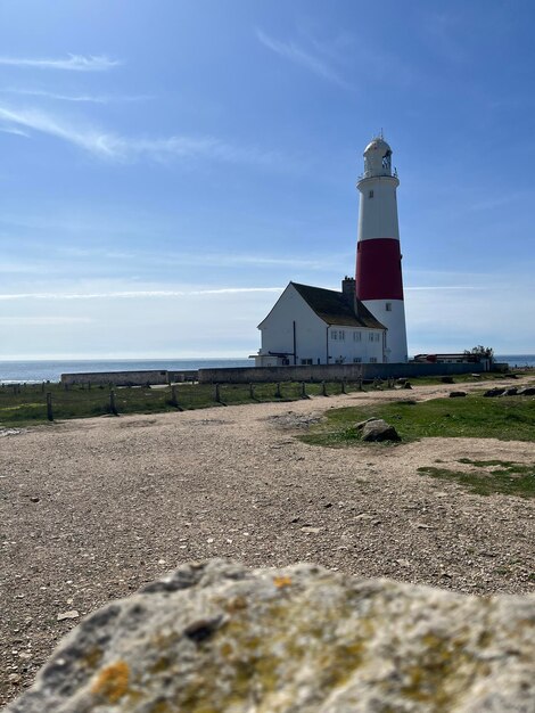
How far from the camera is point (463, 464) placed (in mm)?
13906

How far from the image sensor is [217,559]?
9.11 ft

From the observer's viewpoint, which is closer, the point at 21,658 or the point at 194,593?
the point at 194,593

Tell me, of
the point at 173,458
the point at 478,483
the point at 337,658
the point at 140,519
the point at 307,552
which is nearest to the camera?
the point at 337,658

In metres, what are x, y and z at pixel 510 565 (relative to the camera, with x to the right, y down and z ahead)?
(3.14, 2.70, 7.45)

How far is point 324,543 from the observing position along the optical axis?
8.48 m

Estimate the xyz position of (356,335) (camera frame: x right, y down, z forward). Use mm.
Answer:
(9269, -2184, 59781)

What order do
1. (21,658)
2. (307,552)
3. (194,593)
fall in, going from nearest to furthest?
(194,593)
(21,658)
(307,552)

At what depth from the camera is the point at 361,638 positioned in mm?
2084

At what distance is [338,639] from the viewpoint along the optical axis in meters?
2.09

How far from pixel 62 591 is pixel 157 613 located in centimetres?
532

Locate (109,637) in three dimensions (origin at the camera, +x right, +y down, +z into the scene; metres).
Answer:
(-0.61, 1.08, 2.22)

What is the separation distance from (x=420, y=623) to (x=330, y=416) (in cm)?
2280

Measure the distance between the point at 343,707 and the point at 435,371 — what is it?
188 feet

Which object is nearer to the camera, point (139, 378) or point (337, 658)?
point (337, 658)

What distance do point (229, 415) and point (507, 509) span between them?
18.7 meters

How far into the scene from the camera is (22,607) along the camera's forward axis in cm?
643

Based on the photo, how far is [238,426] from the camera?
2306cm

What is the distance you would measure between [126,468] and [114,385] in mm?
39517

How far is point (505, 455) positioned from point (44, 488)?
445 inches

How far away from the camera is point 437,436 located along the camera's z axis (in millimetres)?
18312

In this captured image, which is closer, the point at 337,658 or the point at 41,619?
the point at 337,658

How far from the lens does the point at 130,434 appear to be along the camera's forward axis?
21766 millimetres
